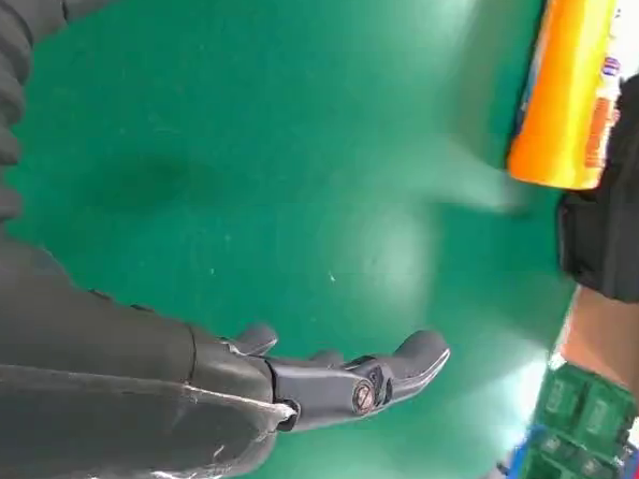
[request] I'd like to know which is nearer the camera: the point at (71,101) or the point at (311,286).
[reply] point at (71,101)
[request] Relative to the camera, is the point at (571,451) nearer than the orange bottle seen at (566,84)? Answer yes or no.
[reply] no
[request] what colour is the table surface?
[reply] it's green.
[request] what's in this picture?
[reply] a dark robotic hand reaches over a shiny tabletop, with a bottle or canister, a black object and some small compartments or blocks along the right side.
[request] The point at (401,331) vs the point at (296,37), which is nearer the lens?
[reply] point at (296,37)
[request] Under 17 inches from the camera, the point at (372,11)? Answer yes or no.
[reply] yes
